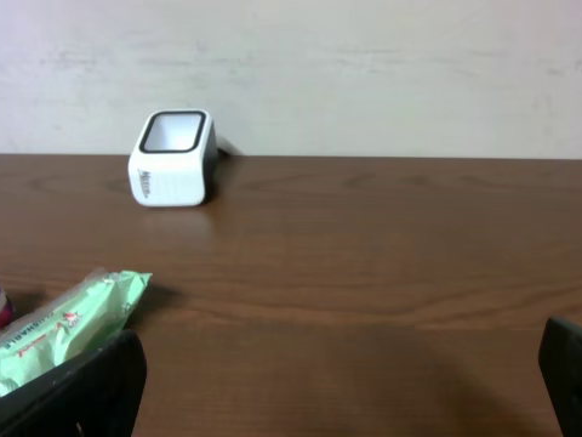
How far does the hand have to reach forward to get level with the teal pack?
140 mm more.
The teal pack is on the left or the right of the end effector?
Looks like left.
